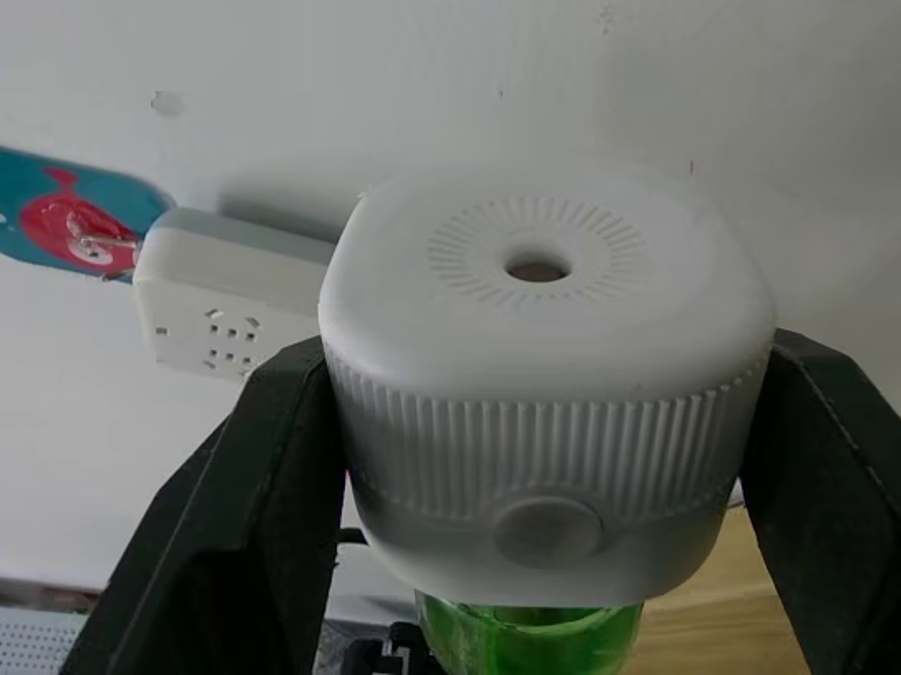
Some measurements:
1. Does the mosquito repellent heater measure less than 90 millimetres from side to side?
Yes.
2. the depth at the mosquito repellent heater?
Somewhere near 68 millimetres.
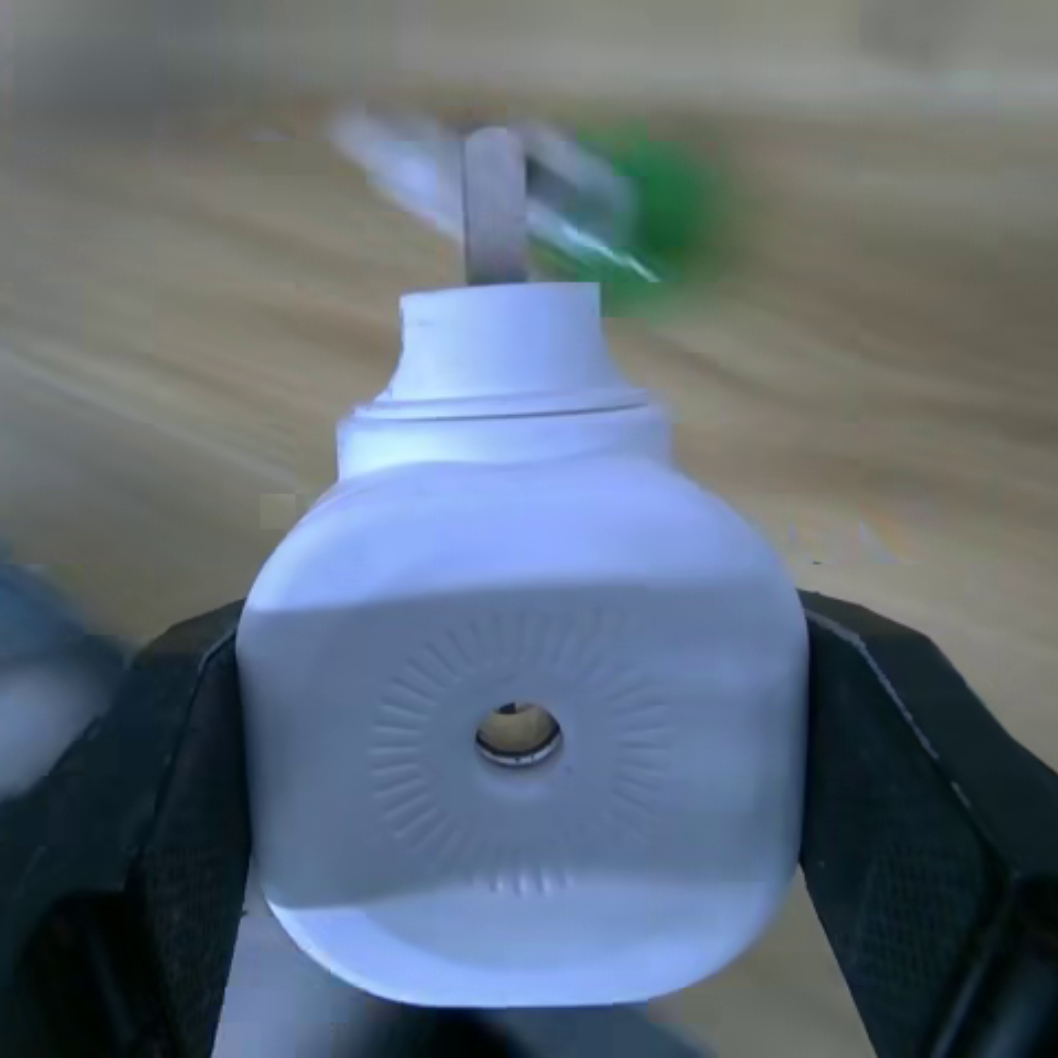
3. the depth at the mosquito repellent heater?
Somewhere near 86 millimetres.
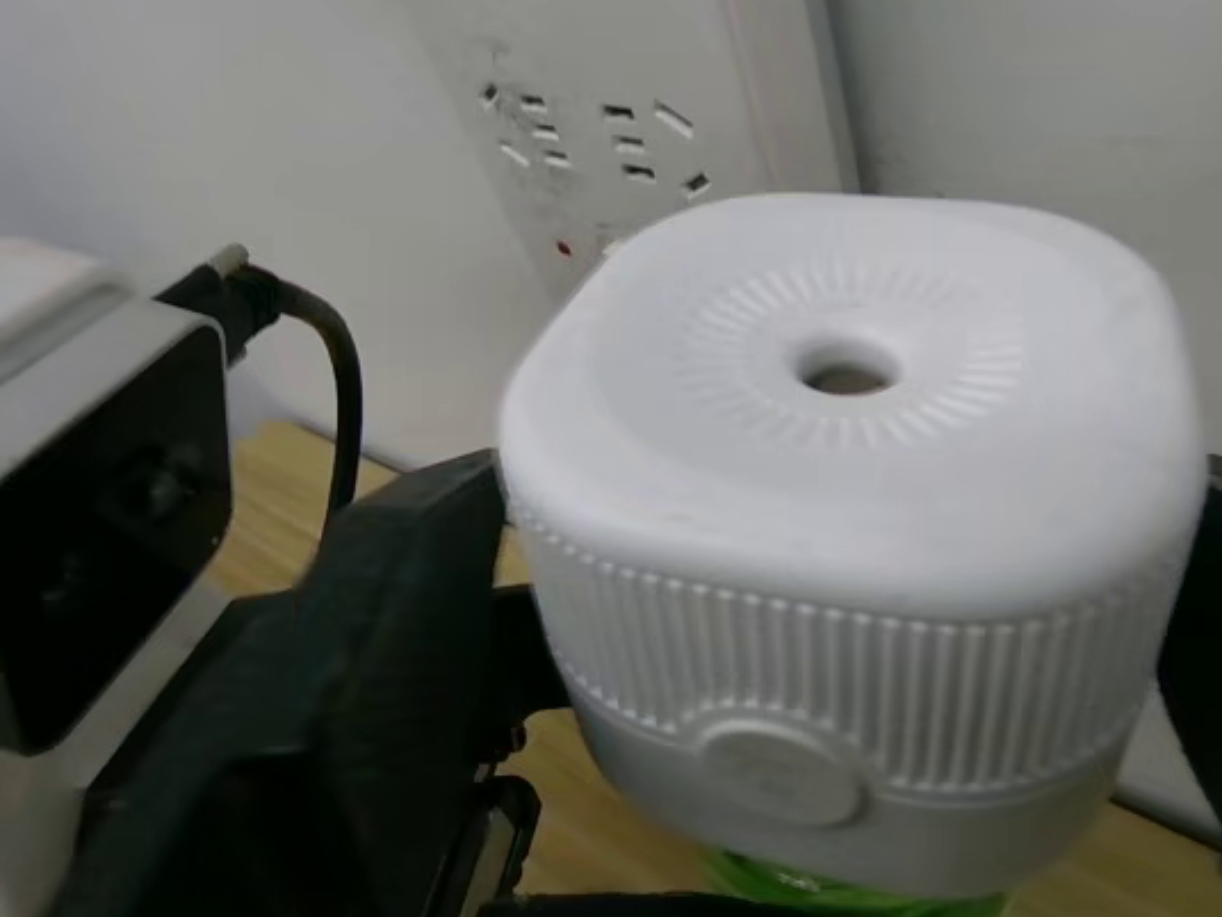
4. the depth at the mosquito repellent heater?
Somewhere near 64 millimetres.
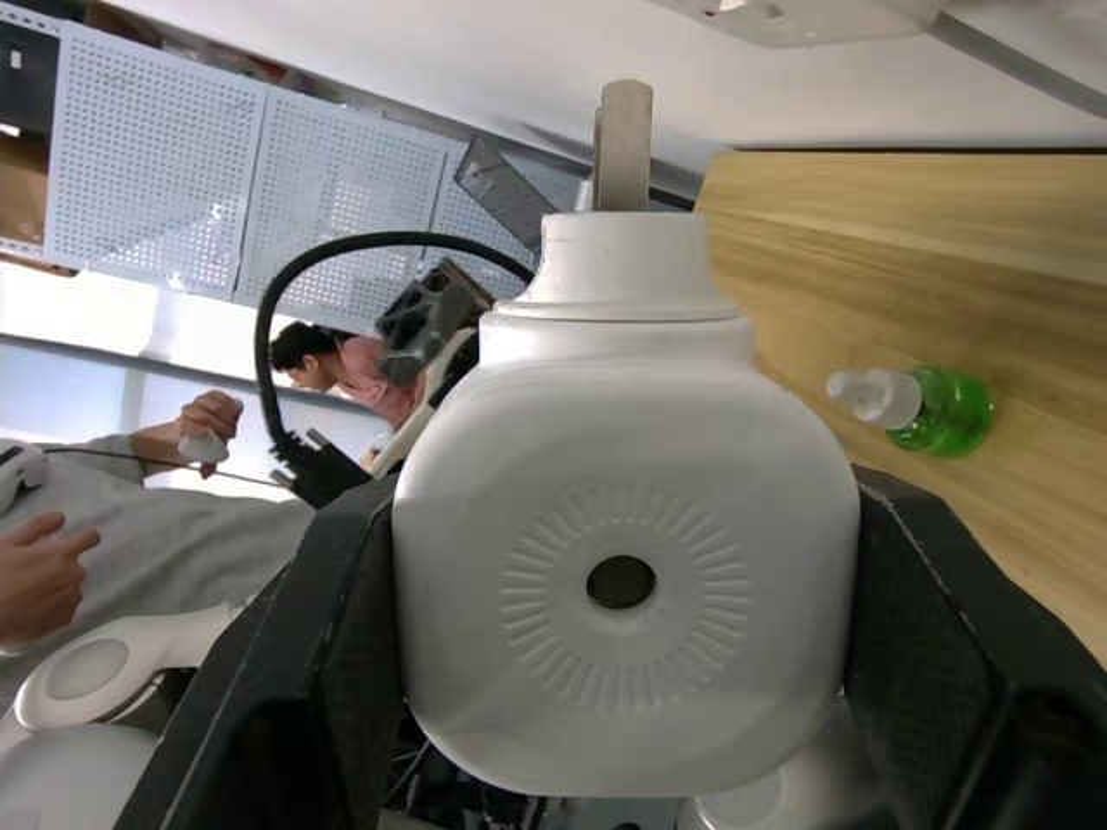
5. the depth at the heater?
Somewhere near 83 millimetres.
